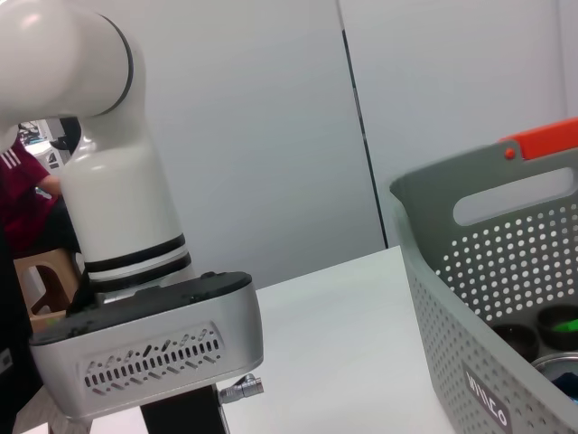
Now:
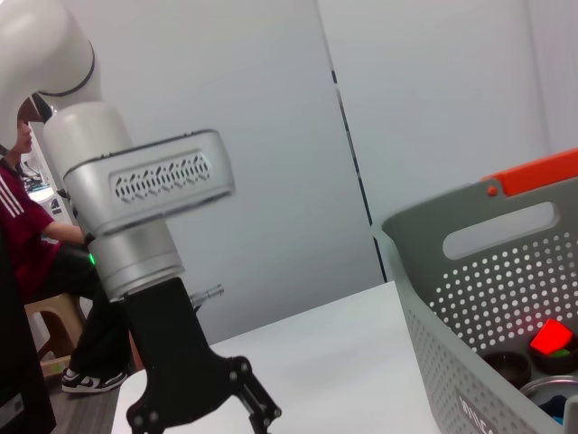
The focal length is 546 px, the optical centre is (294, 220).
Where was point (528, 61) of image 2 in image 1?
[550, 18]
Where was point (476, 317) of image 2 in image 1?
[483, 288]
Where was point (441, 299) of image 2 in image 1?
[448, 268]
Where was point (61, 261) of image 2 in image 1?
[57, 216]
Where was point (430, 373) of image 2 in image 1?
[434, 345]
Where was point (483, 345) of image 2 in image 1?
[489, 317]
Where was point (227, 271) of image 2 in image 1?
[223, 231]
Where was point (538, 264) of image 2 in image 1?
[553, 234]
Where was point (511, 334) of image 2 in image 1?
[519, 307]
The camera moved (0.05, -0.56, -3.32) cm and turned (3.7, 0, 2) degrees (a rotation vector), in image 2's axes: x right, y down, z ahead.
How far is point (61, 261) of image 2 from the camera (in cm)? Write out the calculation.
In image 1: (57, 216)
Lens distortion: small
Without the rotation = (57, 216) rotated by (-3.7, 0, -2) degrees = (57, 260)
Shift in x = 57 - 61 = -4 px, too small to triangulate
Depth by eye: about 208.6 cm
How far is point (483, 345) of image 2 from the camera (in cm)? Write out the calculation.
In image 1: (489, 317)
Lens distortion: small
Without the rotation = (489, 317) rotated by (-3.7, 0, -2) degrees = (496, 347)
Shift in x = 496 - 483 = 13 px
Pixels from centre = 496 - 294 = 202 px
Depth = (focal length * move right - pixels from centre * move ahead) / shift = (546 * 0.05 - 202 * (-3.32)) / 13 = (27.3 - (-670.64)) / 13 = 697.94 / 13 = 53.7 cm
